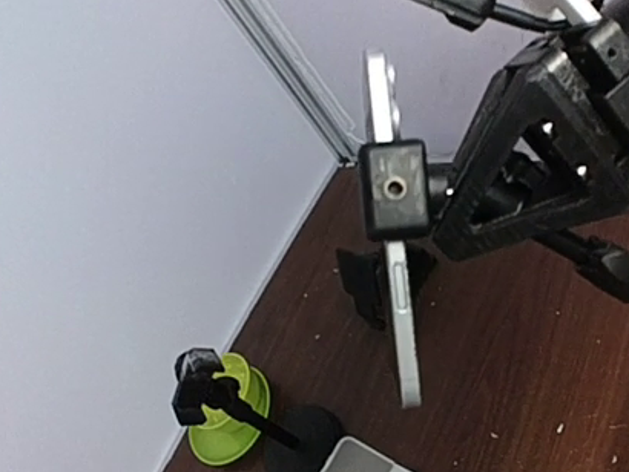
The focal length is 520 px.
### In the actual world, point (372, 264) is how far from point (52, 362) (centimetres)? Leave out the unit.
45.0

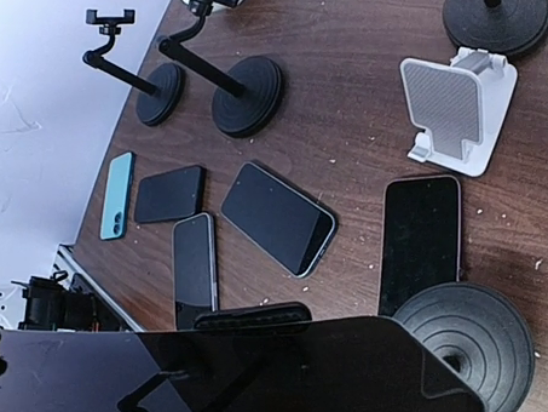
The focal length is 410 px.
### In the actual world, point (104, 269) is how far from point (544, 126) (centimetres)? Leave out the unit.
63.8

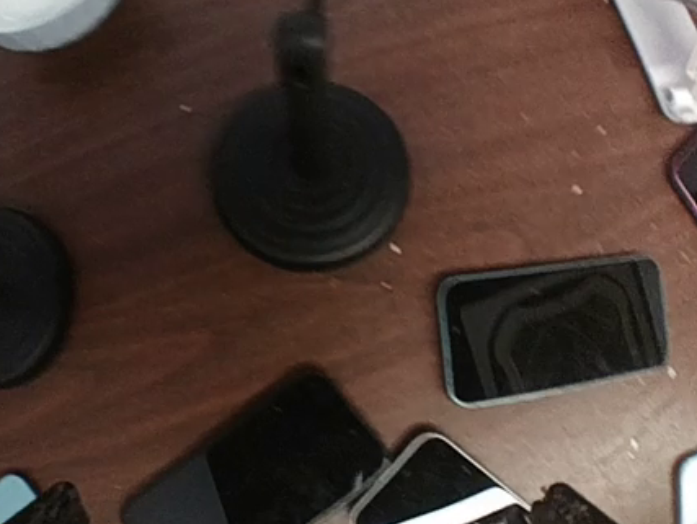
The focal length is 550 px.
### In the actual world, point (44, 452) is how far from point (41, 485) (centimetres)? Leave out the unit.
2.1

